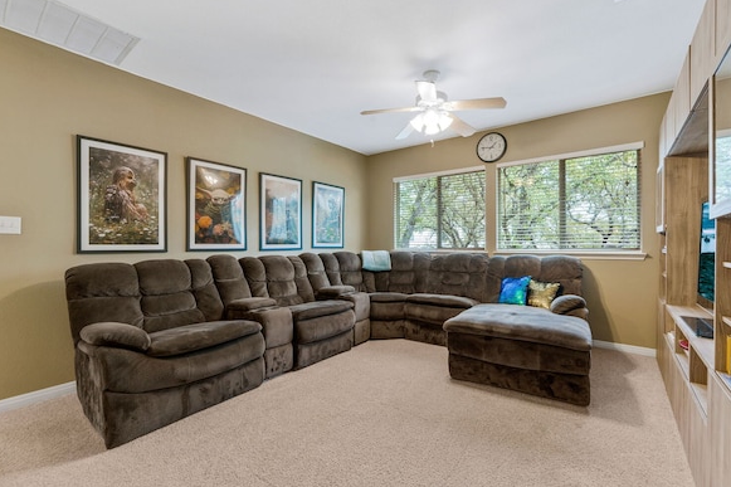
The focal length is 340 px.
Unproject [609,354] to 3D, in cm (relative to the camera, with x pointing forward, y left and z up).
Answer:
(357, -259, -117)

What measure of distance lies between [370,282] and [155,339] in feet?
9.95

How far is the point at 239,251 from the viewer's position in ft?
13.3

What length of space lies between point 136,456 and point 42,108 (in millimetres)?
2643

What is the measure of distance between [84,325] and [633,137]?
17.4ft

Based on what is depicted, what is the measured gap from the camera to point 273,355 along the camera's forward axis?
3.05 metres

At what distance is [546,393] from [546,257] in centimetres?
188

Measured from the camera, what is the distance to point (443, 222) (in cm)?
522

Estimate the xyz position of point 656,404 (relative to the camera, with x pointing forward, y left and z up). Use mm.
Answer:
(2416, -2088, -1157)

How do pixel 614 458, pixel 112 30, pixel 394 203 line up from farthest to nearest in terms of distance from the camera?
pixel 394 203, pixel 112 30, pixel 614 458

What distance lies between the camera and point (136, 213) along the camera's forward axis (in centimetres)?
316

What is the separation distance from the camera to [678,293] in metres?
2.56

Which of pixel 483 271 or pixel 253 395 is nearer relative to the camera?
pixel 253 395

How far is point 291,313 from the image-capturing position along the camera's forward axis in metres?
3.26

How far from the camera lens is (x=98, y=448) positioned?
6.57 ft

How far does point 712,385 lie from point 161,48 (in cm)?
402

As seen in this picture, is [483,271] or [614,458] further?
[483,271]

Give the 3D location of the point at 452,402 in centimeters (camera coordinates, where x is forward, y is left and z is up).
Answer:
(252, -65, -118)

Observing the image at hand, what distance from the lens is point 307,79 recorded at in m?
3.25

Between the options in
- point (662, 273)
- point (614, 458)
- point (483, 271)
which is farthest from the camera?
point (483, 271)

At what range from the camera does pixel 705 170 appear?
8.27 ft

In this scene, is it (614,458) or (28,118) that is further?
(28,118)

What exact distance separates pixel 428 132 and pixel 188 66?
2.23m
